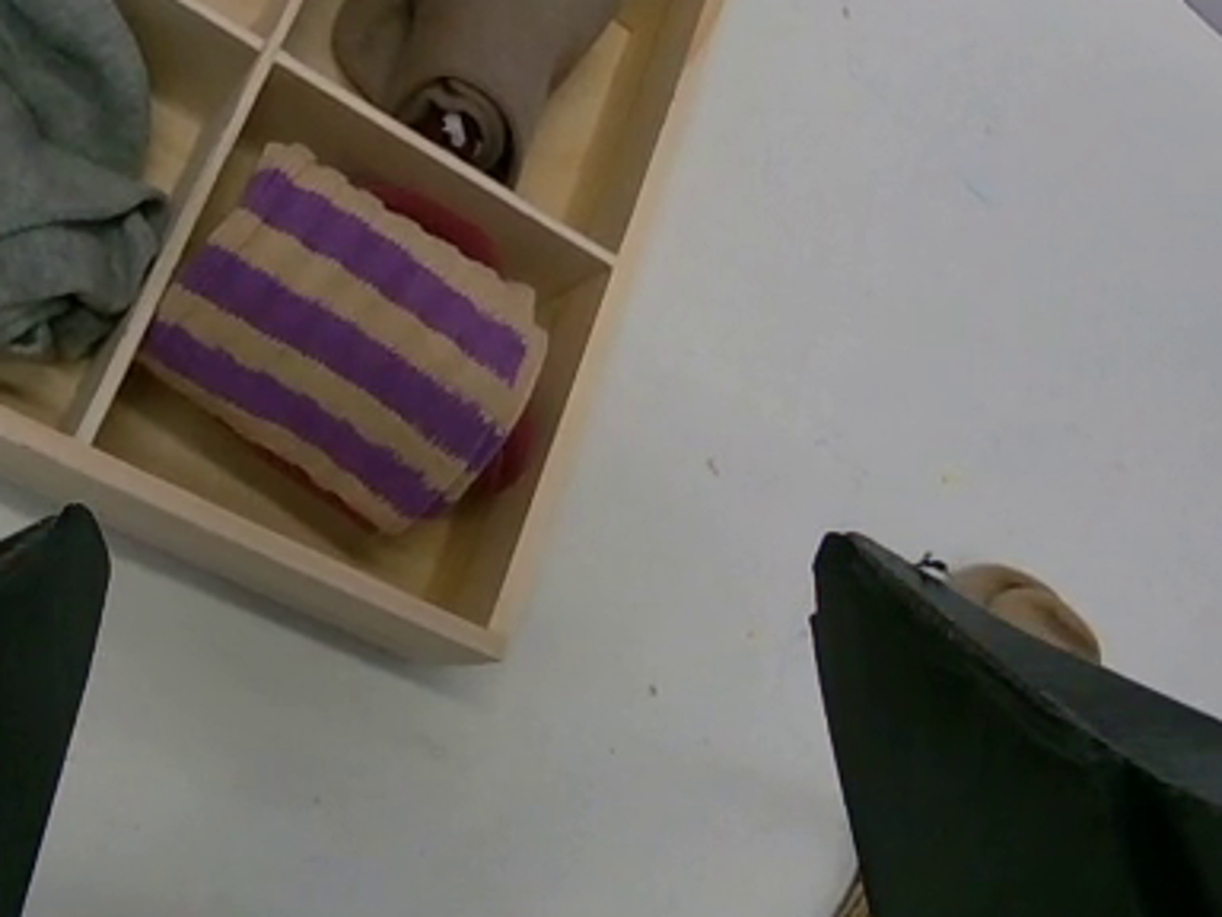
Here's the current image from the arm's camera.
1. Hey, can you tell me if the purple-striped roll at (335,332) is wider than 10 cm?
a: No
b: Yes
a: No
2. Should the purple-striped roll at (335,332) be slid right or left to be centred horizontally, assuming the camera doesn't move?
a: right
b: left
a: right
